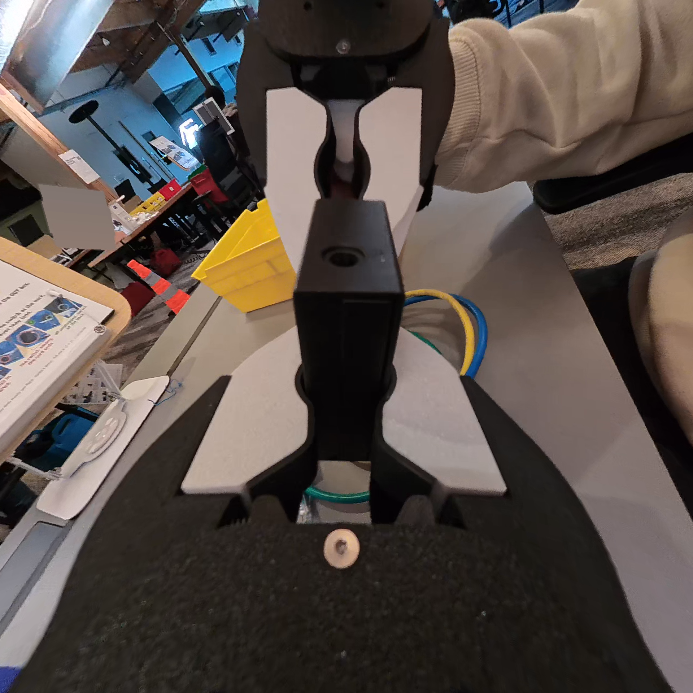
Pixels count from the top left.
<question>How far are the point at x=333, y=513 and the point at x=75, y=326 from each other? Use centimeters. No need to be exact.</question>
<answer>44</answer>
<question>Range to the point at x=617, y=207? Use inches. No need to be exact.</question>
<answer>45</answer>
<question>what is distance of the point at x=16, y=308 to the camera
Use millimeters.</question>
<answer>381</answer>
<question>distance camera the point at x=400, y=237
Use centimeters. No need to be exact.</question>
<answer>12</answer>
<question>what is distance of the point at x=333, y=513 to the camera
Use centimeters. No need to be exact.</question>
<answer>22</answer>
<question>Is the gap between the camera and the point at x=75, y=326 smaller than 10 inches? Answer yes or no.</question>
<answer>No.</answer>
